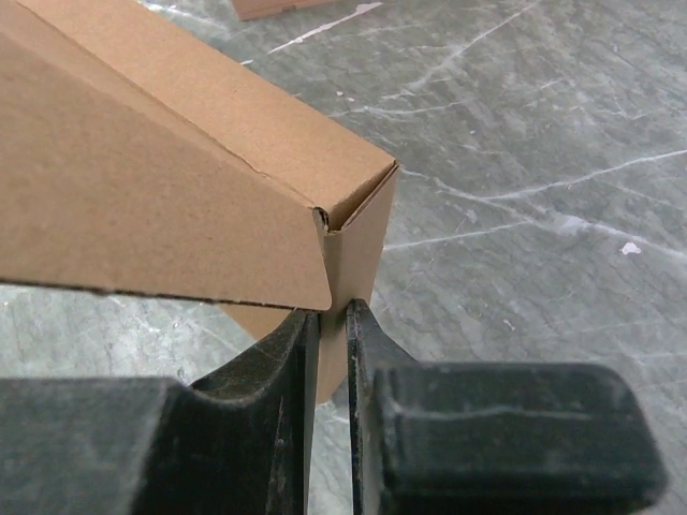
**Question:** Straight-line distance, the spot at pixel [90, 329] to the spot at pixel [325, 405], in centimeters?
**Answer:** 14.7 cm

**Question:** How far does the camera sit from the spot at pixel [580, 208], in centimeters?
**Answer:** 24.3 cm

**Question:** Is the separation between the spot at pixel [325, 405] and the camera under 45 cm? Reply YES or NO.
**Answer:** YES

